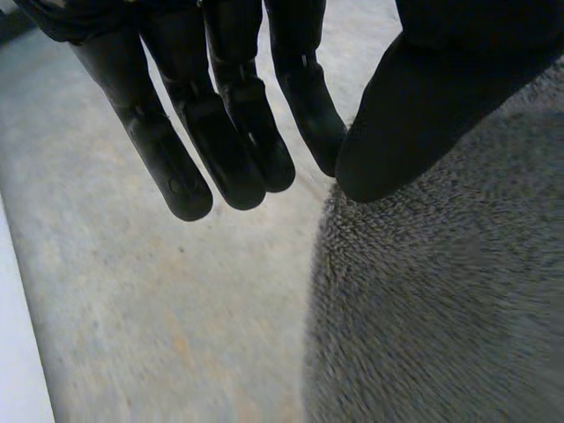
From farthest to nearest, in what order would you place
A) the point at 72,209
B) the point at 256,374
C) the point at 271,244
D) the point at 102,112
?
the point at 102,112 > the point at 72,209 > the point at 271,244 > the point at 256,374

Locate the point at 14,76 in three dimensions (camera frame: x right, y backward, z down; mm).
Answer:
(-836, -1069, -431)

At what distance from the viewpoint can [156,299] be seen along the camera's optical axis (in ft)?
2.02

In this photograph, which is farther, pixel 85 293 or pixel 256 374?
pixel 85 293

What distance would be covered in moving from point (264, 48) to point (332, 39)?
174 mm

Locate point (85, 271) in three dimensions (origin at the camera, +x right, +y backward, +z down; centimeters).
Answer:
(-38.7, -67.3, 11.3)

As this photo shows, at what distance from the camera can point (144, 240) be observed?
2.233ft

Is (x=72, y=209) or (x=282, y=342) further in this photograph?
(x=72, y=209)

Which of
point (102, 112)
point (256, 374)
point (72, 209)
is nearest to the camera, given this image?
point (256, 374)

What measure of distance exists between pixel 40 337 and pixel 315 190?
0.57 m

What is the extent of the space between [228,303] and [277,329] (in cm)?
9.5

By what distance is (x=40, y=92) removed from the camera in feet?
3.29

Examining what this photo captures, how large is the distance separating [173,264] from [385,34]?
0.72 metres

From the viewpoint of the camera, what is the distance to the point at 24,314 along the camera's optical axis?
65.2 cm

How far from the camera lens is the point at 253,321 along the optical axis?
1.858 feet

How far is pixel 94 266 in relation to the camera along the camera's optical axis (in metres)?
0.67

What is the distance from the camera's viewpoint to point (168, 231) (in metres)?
0.68

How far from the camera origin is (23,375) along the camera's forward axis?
0.58 meters

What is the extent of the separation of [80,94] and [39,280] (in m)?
0.55

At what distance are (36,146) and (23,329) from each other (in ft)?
1.61

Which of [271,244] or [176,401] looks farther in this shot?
[271,244]

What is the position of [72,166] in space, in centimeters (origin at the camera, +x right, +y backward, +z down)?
(-50.3, -82.2, -11.6)

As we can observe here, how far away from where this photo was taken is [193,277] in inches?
24.54
